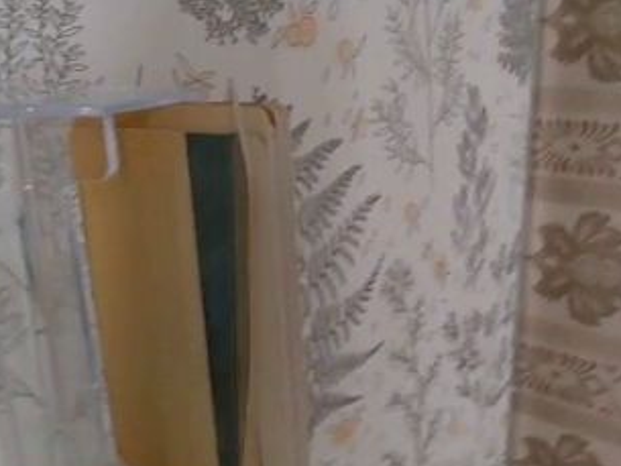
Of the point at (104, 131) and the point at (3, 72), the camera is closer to the point at (104, 131).
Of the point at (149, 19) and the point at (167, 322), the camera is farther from the point at (149, 19).
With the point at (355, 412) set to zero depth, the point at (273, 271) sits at -227 mm.
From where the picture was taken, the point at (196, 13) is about 277 mm away.
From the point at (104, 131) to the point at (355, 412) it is 248 mm.
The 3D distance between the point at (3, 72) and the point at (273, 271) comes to 127 mm.
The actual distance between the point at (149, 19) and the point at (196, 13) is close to 20 mm.
